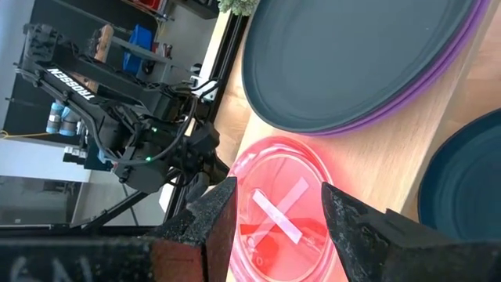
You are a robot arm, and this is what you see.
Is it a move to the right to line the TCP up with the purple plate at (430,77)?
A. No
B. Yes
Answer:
B
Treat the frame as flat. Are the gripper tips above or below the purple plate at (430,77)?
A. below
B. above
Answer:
A
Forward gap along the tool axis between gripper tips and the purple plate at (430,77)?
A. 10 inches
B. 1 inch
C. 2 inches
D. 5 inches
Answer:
C
